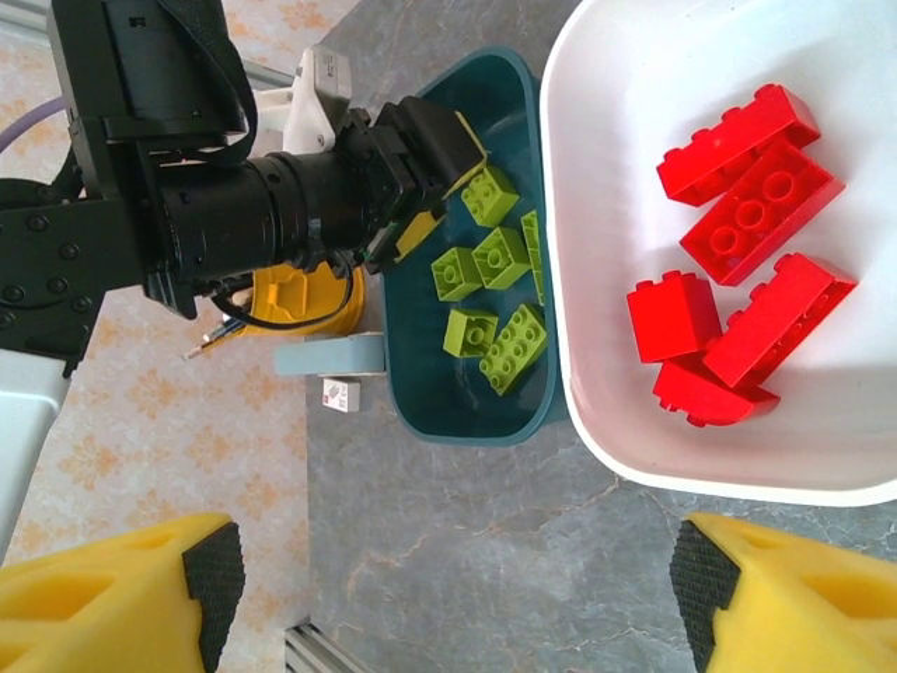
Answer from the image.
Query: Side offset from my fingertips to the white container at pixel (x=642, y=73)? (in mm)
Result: right: 108 mm
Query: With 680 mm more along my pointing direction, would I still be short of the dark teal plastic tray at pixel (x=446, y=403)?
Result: nope
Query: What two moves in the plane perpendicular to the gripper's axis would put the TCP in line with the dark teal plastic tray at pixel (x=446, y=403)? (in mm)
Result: left: 7 mm, then down: 162 mm
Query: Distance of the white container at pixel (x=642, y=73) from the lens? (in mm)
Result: 314 mm
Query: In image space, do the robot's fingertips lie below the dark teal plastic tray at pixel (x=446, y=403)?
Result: yep
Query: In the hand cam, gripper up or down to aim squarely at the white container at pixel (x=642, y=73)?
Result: up
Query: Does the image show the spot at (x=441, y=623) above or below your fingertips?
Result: below
